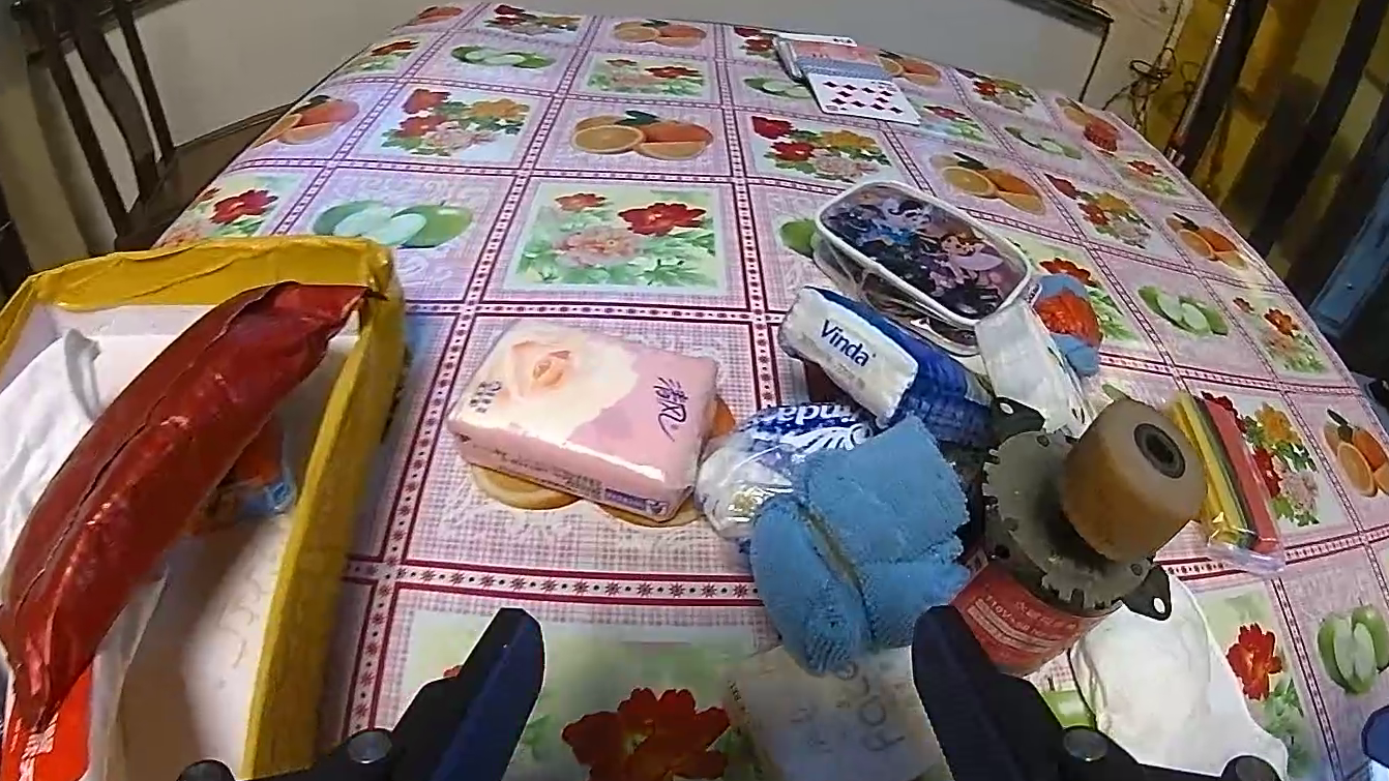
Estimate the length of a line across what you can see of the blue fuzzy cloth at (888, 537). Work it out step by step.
Real size: about 5.6 cm
Edge pixels: (757, 592), (965, 505)
Size in pixels = sqrt((965 - 757)^2 + (592 - 505)^2) = 225 px
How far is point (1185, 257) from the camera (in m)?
0.403
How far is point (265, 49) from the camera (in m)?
0.936
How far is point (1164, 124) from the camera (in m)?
1.139
